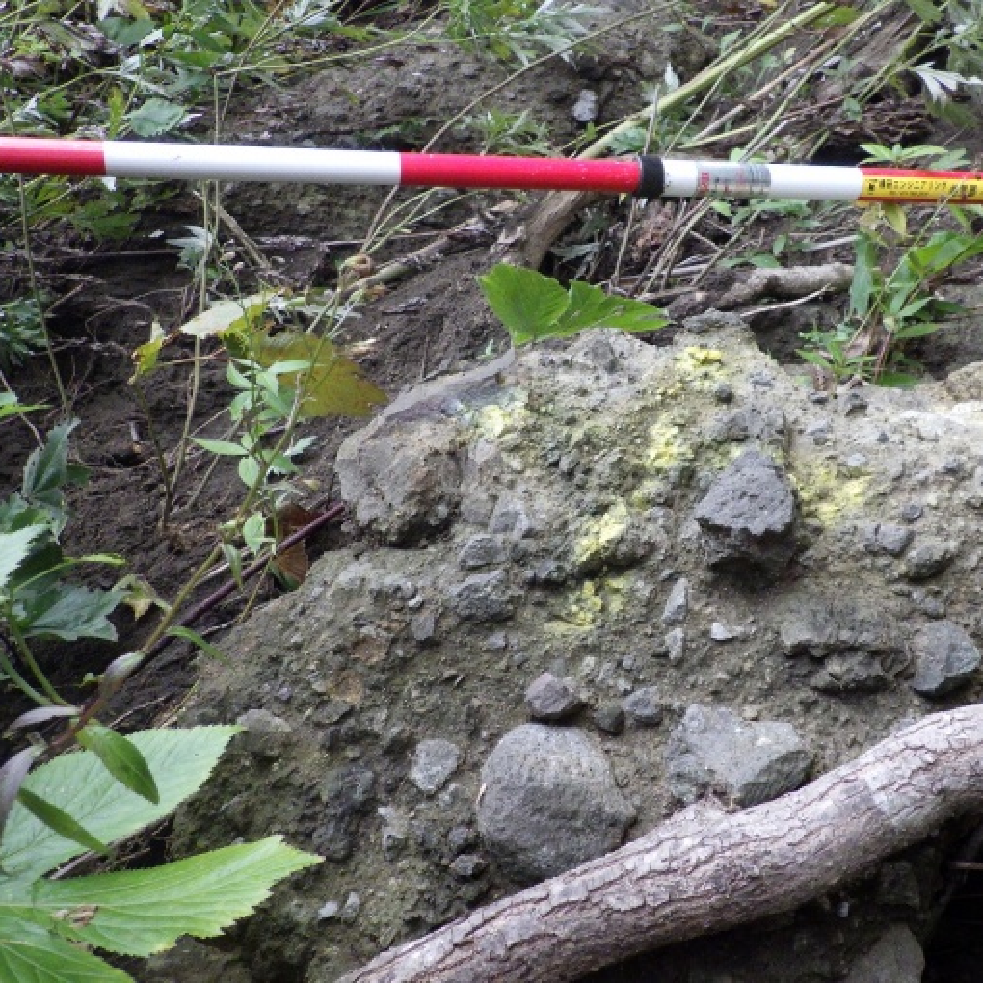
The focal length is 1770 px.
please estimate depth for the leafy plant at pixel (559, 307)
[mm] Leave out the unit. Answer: 1317
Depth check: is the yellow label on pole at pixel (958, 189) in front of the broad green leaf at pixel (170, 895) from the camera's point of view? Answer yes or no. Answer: no
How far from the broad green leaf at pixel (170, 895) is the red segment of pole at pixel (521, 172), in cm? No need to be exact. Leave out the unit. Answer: 79
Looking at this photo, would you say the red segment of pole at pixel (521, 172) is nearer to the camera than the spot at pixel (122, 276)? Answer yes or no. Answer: yes
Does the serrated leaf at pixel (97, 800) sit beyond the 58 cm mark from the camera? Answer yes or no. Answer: yes
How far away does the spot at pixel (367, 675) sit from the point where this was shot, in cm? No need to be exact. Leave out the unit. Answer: 127
